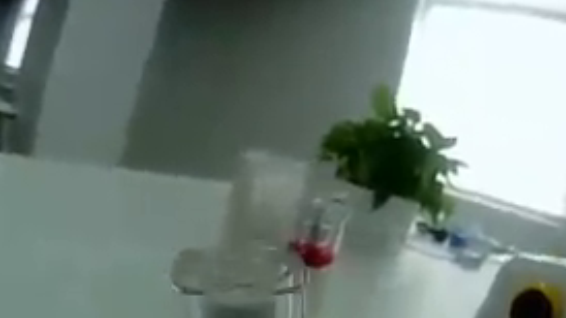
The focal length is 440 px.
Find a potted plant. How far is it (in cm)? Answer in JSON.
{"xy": [391, 160], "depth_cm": 96.7}
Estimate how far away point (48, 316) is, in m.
0.32
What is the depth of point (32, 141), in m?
2.61
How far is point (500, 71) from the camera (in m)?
2.10
